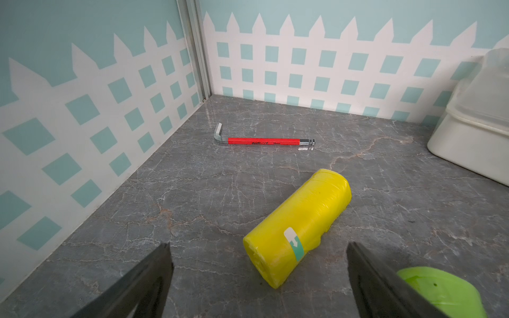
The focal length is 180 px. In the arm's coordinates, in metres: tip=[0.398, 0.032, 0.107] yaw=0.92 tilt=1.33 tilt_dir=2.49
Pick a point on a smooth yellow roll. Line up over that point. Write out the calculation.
Smooth yellow roll: pixel (287, 234)
Going straight down, the gripper lands at: (258, 304)
Gap right in the picture ≈ 0.027 m
Gap up in the picture ≈ 0.038 m
Picture right, in the arm's axes = (cos(yaw), sin(yaw)) = (cos(0.92), sin(0.92)) = (0.606, 0.796)
Picture up, in the arm's axes = (-sin(yaw), cos(yaw)) = (-0.796, 0.606)
Move = gap right × picture right + gap up × picture up = 0.027 × (0.606, 0.796) + 0.038 × (-0.796, 0.606) = (-0.014, 0.045) m
Goal = tip + move = (0.398, 0.032) + (-0.014, 0.045) = (0.384, 0.077) m
Distance to move = √((-0.014)² + 0.045²) = 0.047 m
Already lined up (within 0.02 m)? 0.047 ≥ 0.02, so no
